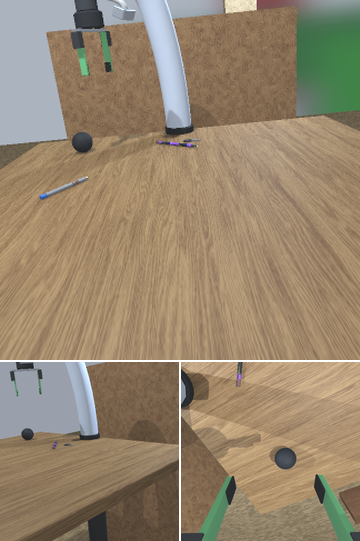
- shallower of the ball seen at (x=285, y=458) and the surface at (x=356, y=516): The ball seen at (x=285, y=458).
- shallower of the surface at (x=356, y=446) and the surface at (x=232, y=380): The surface at (x=232, y=380).
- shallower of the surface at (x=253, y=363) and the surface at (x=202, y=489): The surface at (x=253, y=363).
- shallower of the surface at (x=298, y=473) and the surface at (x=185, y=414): The surface at (x=185, y=414).
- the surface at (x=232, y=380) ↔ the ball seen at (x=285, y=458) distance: 0.21 m.
